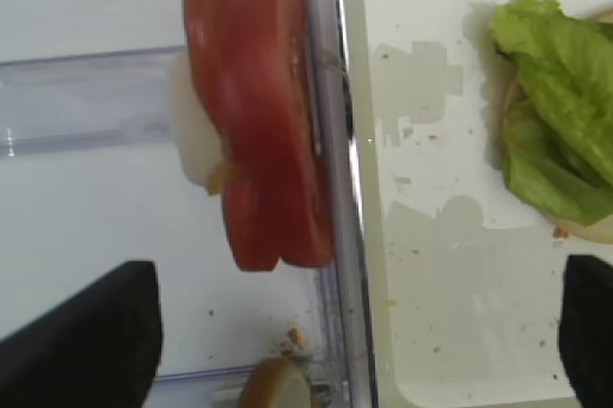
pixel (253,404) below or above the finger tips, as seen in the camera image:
below
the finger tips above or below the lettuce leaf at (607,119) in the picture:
below
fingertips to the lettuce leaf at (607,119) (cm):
10.4
